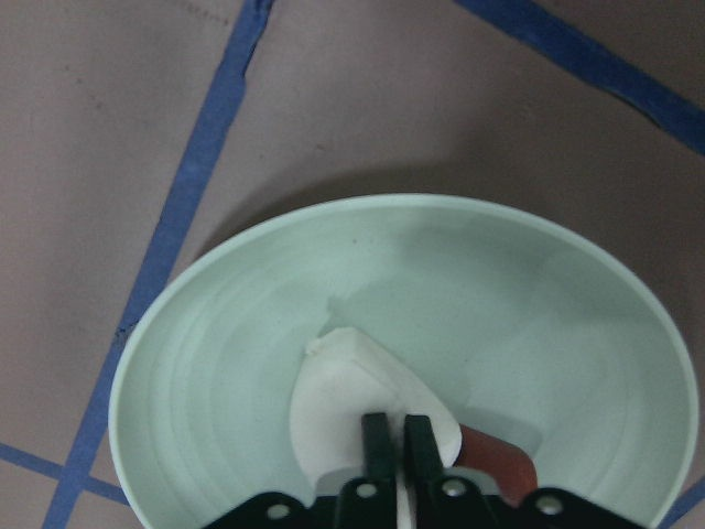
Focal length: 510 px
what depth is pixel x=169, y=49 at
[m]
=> About 0.145 m.
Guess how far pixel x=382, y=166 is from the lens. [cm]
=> About 15.8 cm.
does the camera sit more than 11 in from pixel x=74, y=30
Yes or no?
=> No.
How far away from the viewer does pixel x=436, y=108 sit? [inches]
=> About 5.9 in.
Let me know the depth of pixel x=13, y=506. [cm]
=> About 23.0 cm.
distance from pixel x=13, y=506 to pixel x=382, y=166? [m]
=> About 0.227 m.
